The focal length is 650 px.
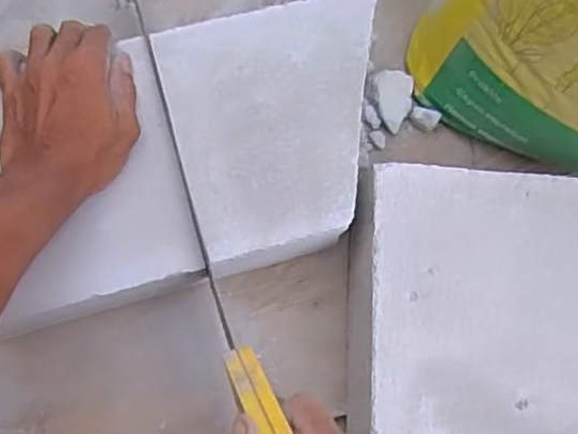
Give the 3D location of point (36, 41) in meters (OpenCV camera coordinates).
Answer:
(-0.189, -0.131, 0.475)

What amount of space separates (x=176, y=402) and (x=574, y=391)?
11.68 inches

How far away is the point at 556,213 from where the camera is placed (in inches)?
20.75

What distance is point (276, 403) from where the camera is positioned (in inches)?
16.09

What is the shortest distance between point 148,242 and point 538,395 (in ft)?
0.994

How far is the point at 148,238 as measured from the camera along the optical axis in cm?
48.2

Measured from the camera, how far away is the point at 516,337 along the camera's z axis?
0.497 metres

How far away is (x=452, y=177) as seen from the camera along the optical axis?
51.9 centimetres

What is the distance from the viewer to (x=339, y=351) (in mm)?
549

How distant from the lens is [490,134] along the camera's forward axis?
58.6 cm

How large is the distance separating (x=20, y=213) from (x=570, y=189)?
40.6 centimetres

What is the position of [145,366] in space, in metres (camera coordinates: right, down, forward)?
(-0.119, 0.123, 0.522)

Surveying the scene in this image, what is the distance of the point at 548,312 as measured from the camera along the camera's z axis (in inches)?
19.89

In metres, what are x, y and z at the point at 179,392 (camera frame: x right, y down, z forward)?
(-0.090, 0.144, 0.519)

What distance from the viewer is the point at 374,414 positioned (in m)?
0.470

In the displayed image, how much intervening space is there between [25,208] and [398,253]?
10.60 inches
